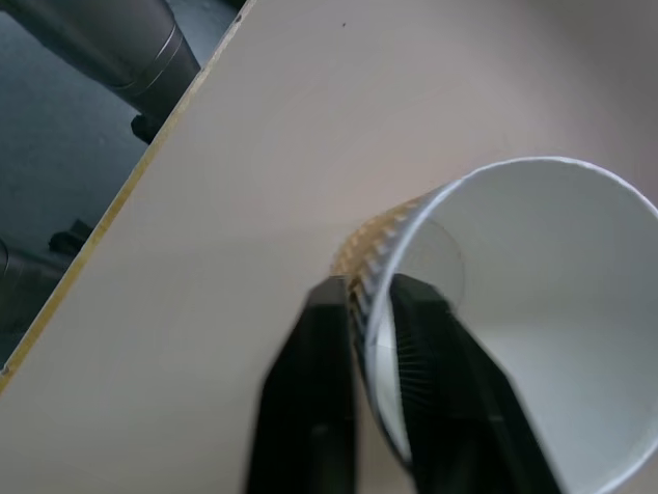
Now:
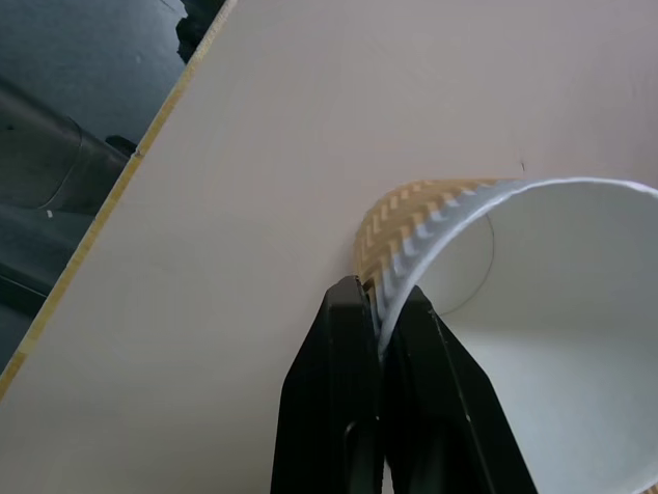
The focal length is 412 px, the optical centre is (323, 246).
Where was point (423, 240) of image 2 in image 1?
moved
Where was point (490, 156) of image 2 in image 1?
hidden
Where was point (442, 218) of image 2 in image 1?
moved
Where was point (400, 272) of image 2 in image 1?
moved
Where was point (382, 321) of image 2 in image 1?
on the gripper
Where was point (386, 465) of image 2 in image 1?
on the gripper
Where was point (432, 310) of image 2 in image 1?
on the gripper
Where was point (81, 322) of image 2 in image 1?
out of view
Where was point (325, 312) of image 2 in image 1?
on the gripper
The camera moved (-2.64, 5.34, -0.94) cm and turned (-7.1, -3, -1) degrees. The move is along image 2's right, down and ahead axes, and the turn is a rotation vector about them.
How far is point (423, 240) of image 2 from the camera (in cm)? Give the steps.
Match in image 1: it moved, so can't triangulate
Depth ≈ 7.4 cm
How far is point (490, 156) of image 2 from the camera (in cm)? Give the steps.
Match in image 1: hidden, so can't triangulate
Depth ≈ 18.6 cm
